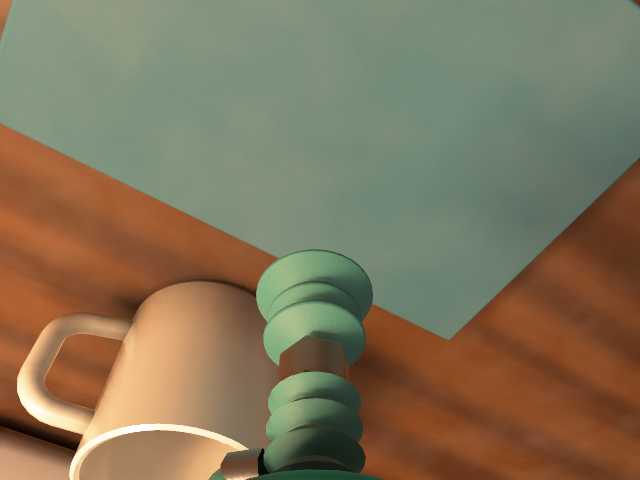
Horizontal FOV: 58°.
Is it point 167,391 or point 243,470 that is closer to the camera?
point 243,470

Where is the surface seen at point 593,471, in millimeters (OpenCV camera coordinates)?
(192, 162, 407)

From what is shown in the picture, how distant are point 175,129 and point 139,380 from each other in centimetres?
10.9

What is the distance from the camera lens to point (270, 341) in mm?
112

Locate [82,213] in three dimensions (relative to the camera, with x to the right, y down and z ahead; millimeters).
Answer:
(-117, -13, 285)

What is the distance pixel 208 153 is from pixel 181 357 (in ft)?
0.305

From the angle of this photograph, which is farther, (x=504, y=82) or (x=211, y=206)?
(x=211, y=206)

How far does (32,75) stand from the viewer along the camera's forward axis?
0.212 metres

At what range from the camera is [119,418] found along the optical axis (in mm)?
235

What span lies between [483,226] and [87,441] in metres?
0.188

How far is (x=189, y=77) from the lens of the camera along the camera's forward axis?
0.212 m

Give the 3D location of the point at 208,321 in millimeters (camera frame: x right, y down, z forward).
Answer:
(-54, 39, 280)

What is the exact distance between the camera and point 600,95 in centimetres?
21.6

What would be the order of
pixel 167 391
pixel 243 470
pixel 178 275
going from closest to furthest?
pixel 243 470 < pixel 167 391 < pixel 178 275

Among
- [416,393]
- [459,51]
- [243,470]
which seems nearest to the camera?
[243,470]

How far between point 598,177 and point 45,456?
1.161ft

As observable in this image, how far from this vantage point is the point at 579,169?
0.234m

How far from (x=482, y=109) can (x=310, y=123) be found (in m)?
0.065

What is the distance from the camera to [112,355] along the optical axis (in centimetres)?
34.2

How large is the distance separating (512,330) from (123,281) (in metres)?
0.217

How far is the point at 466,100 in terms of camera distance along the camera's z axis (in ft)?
0.712

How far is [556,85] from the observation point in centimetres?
21.4

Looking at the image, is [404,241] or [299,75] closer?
[299,75]
